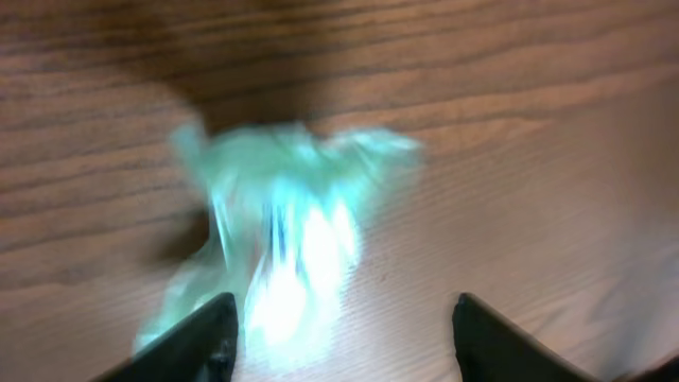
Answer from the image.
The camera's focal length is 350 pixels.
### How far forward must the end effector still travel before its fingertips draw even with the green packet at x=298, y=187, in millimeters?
Counting only the direction the gripper points, the green packet at x=298, y=187 is ahead of the jaw tips by 87 millimetres.

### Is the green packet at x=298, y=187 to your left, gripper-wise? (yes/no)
yes

